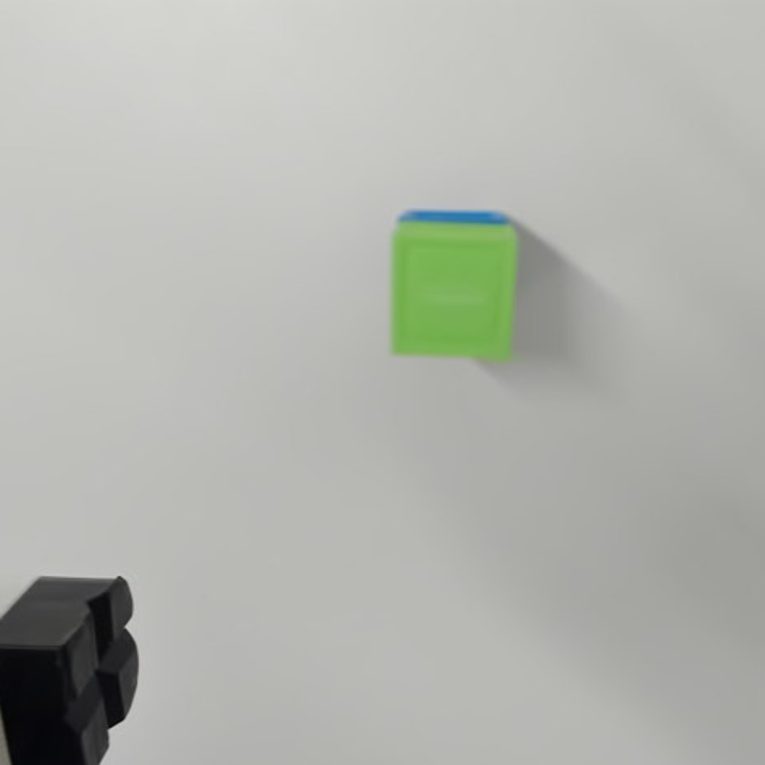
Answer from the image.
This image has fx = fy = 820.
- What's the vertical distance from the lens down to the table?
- 46.0 cm
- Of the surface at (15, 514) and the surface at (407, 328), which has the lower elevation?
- The surface at (15, 514)
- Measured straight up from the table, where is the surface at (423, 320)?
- 10.4 cm
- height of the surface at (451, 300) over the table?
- 10.4 cm
